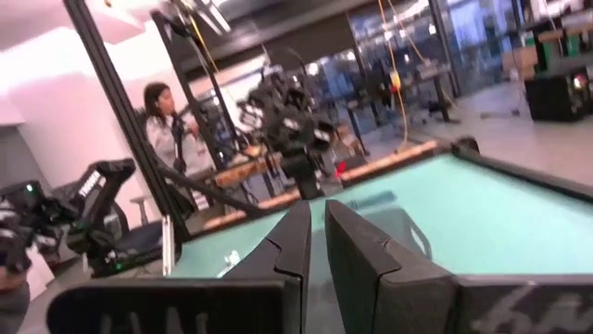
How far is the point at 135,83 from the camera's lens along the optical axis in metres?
3.485

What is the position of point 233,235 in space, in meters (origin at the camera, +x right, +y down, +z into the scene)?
(-0.151, 0.174, 0.745)

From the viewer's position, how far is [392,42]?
421.9cm

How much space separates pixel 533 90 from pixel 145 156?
353.8cm

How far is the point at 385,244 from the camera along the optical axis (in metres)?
0.071

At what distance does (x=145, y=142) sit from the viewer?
73.5 cm

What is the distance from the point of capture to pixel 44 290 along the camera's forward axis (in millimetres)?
3632

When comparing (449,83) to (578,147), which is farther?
(449,83)

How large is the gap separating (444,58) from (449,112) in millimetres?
769

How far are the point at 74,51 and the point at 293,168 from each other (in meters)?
3.498

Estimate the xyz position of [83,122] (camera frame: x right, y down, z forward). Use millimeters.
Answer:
(-2285, -460, 3230)

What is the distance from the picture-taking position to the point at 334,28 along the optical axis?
4200mm

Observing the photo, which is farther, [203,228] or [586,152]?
[586,152]

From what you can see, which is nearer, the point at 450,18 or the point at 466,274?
the point at 466,274

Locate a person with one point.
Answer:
[162, 125]

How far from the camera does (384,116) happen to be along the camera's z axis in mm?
4114

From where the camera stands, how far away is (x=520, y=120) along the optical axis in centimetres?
321.4

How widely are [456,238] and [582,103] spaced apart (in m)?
3.258
